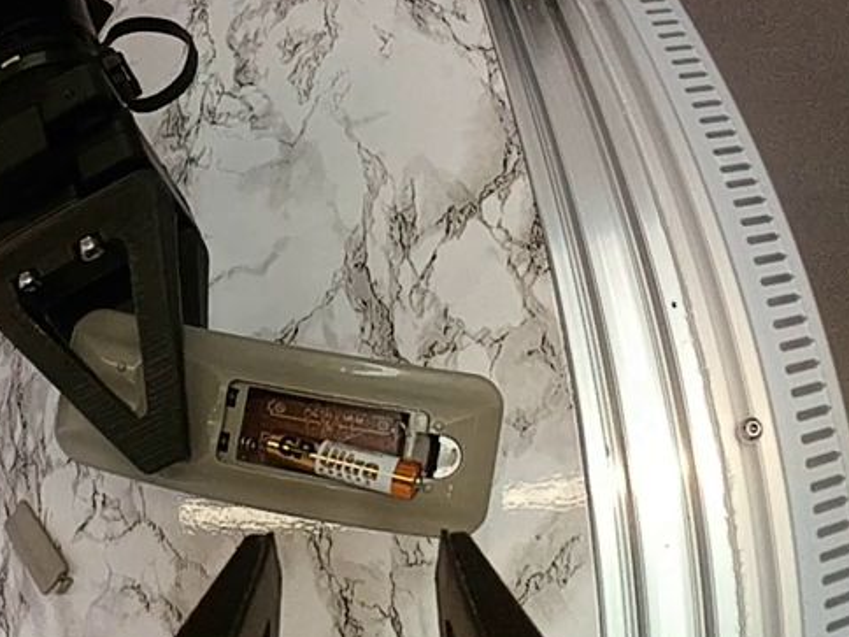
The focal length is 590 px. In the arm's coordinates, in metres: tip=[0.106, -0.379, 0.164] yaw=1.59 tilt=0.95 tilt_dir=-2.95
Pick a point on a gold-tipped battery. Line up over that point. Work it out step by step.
Gold-tipped battery: pixel (346, 464)
Where the gripper would land: (448, 555)
Offset right in the picture ≈ -0.014 m
Offset up in the picture ≈ 0.026 m
Picture right, in the arm's axes = (cos(yaw), sin(yaw)) = (cos(1.59), sin(1.59)) = (-0.019, 1.000)
Picture up, in the arm's axes = (-sin(yaw), cos(yaw)) = (-1.000, -0.019)
Move = offset right × picture right + offset up × picture up = -0.014 × (-0.019, 1.000) + 0.026 × (-1.000, -0.019) = (-0.026, -0.014) m
New position = tip + move = (0.106, -0.379) + (-0.026, -0.014) = (0.080, -0.393) m
Distance to move = √((-0.026)² + (-0.014)²) = 0.030 m
Already lined up (within 0.02 m)? 0.030 ≥ 0.02, so no
